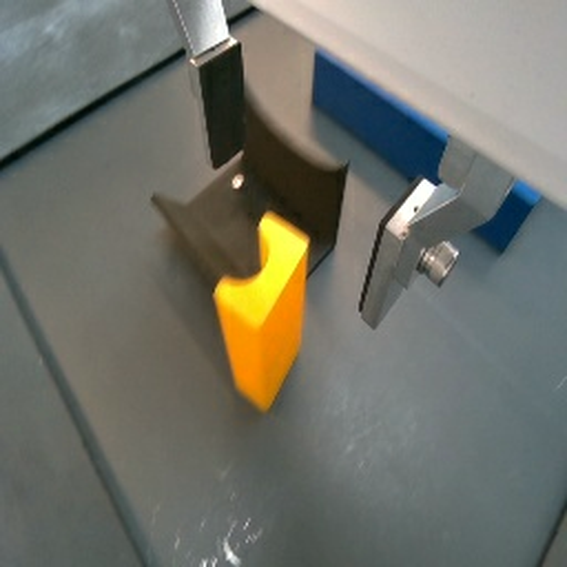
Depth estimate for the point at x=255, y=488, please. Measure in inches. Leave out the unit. 9.0
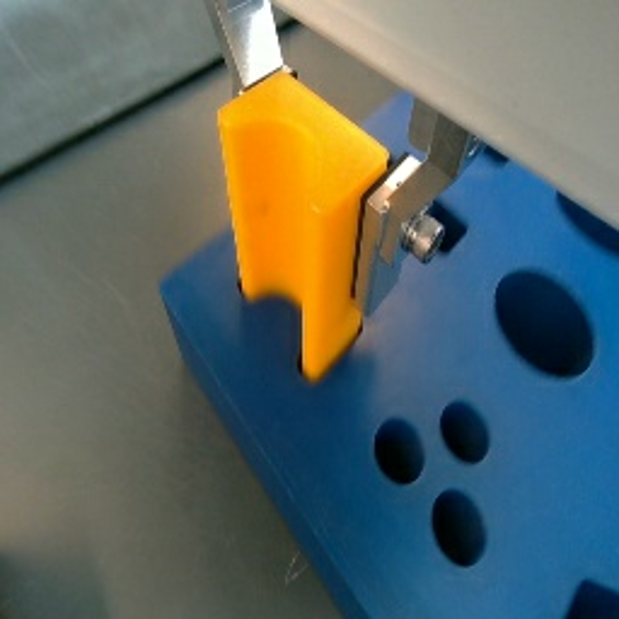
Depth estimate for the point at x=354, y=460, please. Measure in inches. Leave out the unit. 5.3
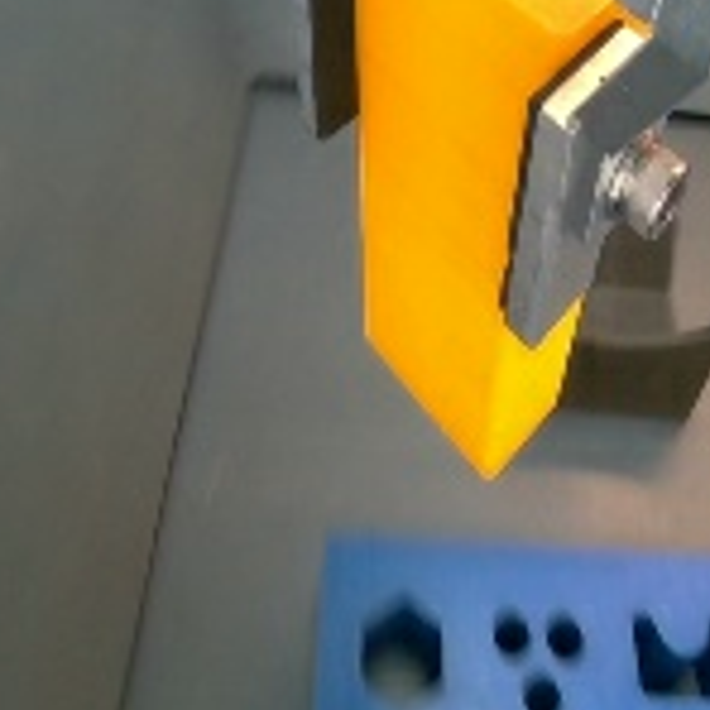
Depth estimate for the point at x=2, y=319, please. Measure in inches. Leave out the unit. 15.8
